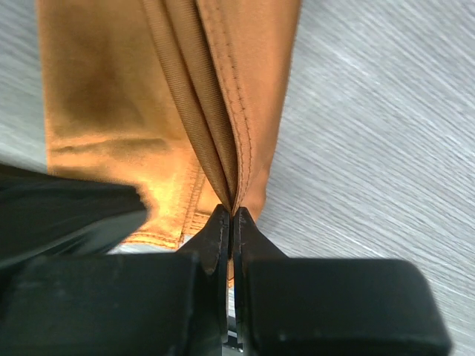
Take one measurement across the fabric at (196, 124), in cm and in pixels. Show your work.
True size ≈ 11.6 cm
Opposite edges: (45, 124), (278, 124)
Size in the image = 278 - 45 = 233 px
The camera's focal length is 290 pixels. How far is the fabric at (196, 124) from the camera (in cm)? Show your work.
Distance = focal length · true size / size in the image = 290 · 11.6 / 233 = 14.4 cm
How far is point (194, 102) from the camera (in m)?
0.12
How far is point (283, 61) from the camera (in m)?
0.12
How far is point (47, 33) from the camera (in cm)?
12.5
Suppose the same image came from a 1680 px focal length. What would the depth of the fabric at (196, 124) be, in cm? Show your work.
Distance = focal length · true size / size in the image = 1680 · 11.6 / 233 = 83.6 cm
